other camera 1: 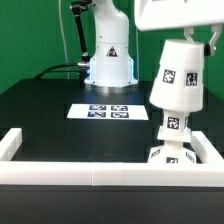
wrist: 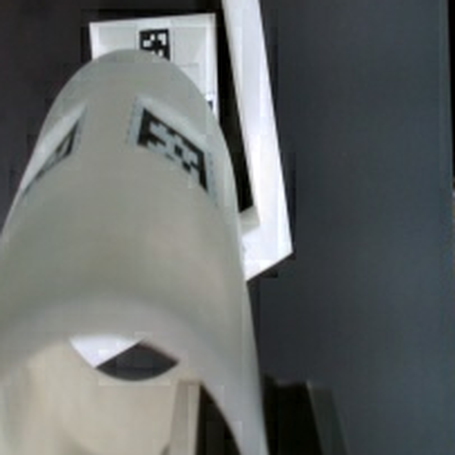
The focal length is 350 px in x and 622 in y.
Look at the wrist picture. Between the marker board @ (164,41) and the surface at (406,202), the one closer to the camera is the marker board @ (164,41).
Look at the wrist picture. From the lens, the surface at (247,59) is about 23.5cm away.
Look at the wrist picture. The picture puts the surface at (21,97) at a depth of 25.0cm.
